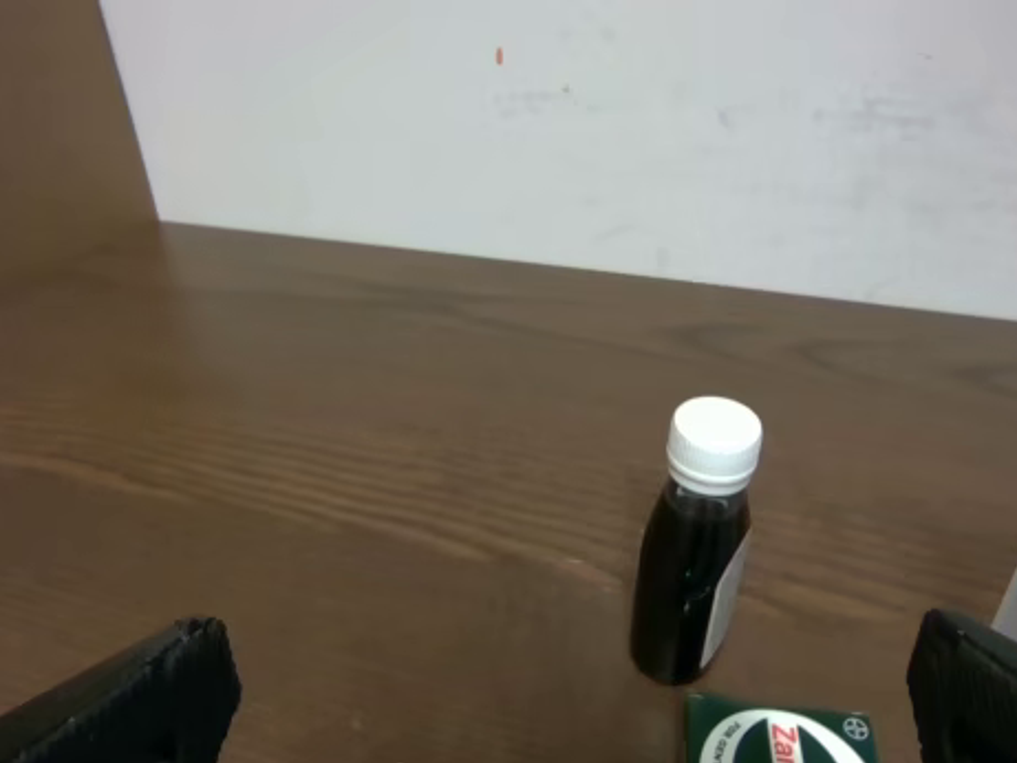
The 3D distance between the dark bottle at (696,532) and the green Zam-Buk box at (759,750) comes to 3 inches.
